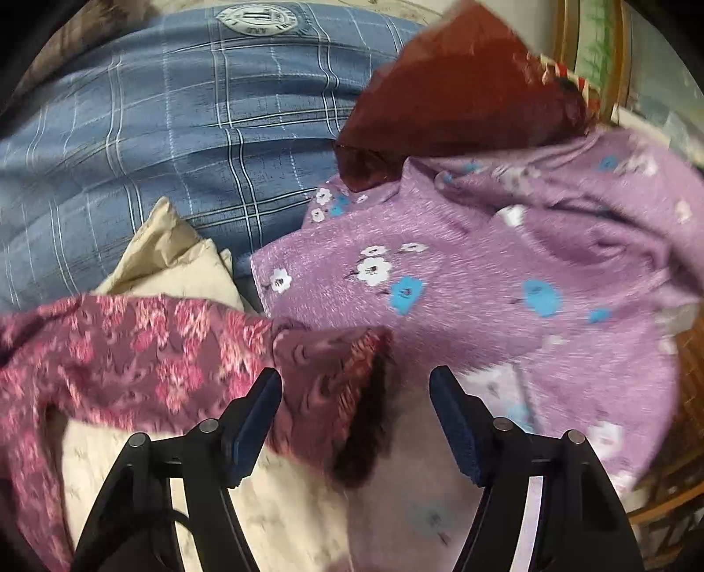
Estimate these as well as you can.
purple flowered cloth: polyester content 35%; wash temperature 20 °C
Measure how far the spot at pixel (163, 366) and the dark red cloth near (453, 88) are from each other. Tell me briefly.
My estimate is 33.7 cm.
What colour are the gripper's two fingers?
Black
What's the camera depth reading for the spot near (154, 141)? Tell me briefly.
The spot near (154, 141) sits about 20.7 cm away.
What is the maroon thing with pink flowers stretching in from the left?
A floral garment, with what looks like a sleeve
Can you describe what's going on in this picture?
A black two-fingered gripper is held in front of a pile of fabrics and clothing. There is a blue plaid piece, a purple cloth with white and blue flowers, a maroon floral garment and some cream fabric. A shiny reddish-brown item rests on top, and some wooden slats show at the right edge.
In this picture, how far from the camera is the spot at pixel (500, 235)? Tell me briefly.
The spot at pixel (500, 235) sits about 15.8 cm away.
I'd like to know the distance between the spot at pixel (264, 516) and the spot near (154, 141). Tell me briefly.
Somewhere around 37.6 cm.
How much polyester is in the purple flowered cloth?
35%
